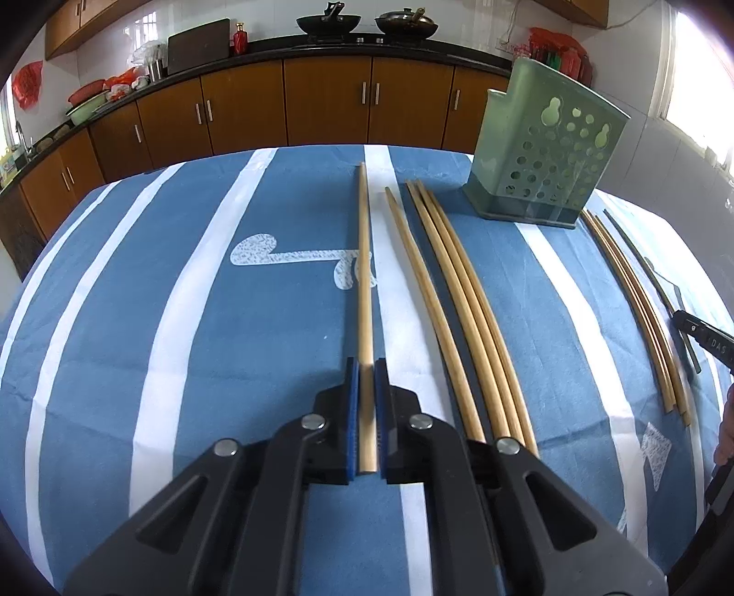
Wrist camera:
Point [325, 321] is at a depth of 15.2 cm.
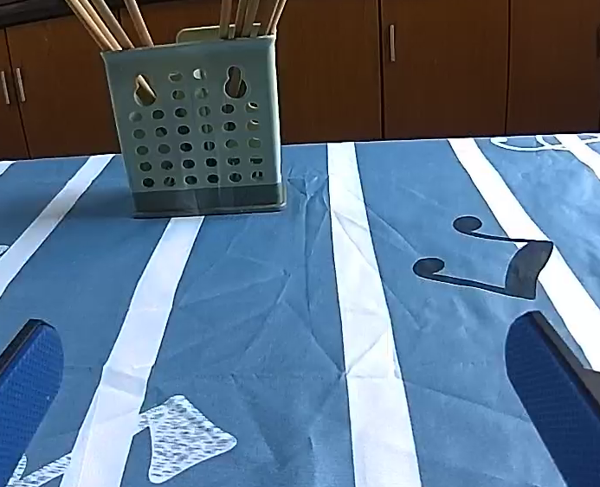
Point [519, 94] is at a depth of 160.7 cm.
